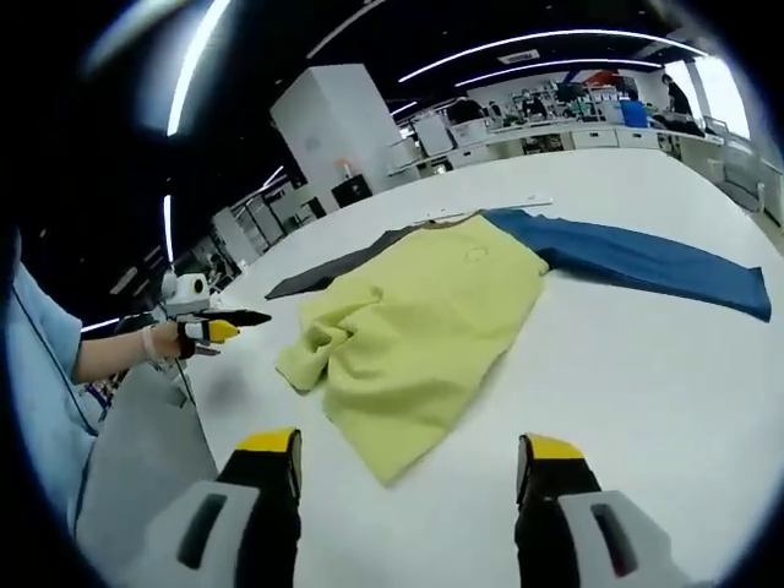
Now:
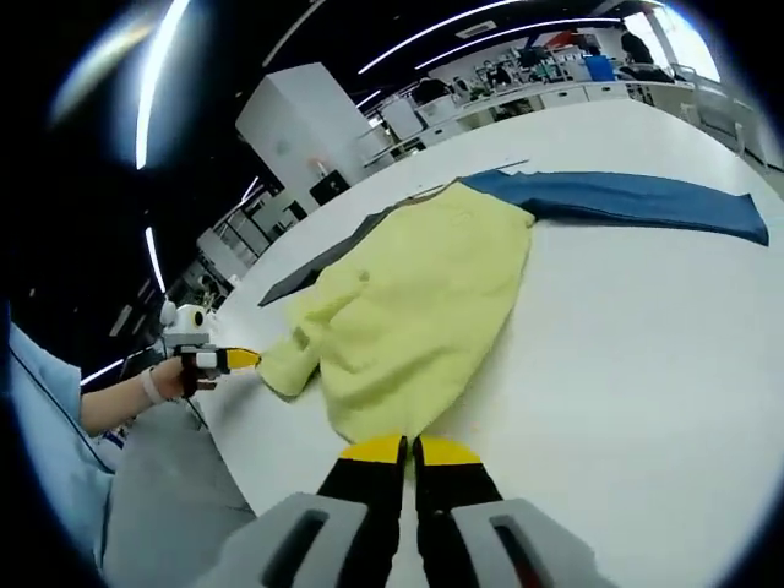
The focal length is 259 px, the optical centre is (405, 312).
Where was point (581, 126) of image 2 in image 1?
[608, 175]
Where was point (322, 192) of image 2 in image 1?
[344, 194]
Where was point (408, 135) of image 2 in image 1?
[437, 152]
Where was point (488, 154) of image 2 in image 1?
[512, 189]
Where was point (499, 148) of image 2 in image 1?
[524, 185]
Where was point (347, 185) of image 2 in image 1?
[369, 192]
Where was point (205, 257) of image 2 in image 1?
[217, 235]
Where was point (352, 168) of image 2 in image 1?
[377, 175]
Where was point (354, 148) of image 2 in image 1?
[382, 156]
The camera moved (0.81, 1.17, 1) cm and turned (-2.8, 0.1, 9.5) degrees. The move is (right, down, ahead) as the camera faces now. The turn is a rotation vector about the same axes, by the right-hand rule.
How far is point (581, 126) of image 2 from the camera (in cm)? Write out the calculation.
Match in image 1: (608, 175)
Lens distortion: too large to triangulate
Depth by eye ~ 34.4 cm
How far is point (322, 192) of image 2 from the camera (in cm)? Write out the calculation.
Match in image 1: (344, 194)
Lens distortion: too large to triangulate
Depth by eye ~ 258.2 cm
